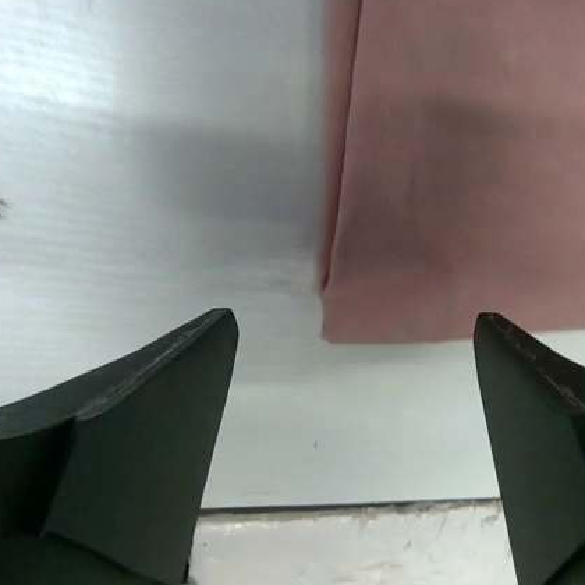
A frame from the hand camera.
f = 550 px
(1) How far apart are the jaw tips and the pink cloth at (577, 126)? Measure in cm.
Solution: 8.9 cm.
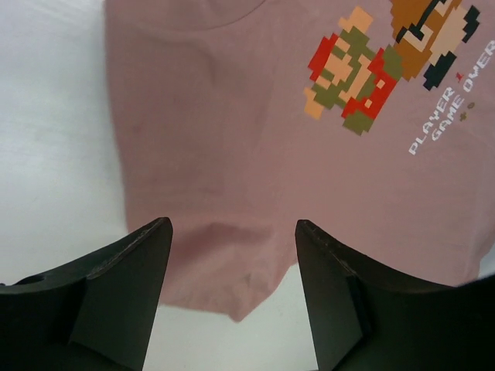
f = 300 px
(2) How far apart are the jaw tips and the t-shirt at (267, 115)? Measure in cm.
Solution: 13.7 cm.
